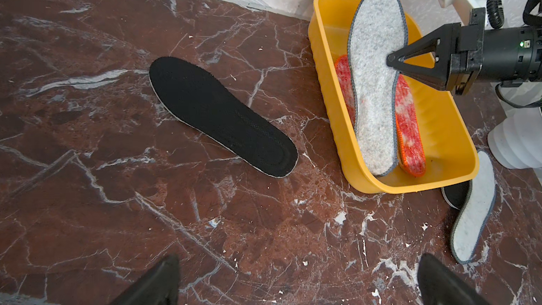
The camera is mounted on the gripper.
In the wrist camera image, which vertical direction is the grey felt insole at (373,88) from the black insole at (454,195)? Reply with down or up. Answer in JSON.
Answer: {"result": "up"}
Which direction, right or left, takes the gripper farther from the black insole at (454,195)? Answer in JSON.
Answer: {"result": "left"}
As seen from the wrist camera, should the grey felt insole at (373,88) be pushed left or right so that it lines up with the gripper? Answer in JSON.
Answer: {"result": "left"}
Is 62 cm of forward travel too little to carry the fingertips to the point where they line up with the black insole at (454,195)? Answer in JSON.
Answer: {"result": false}
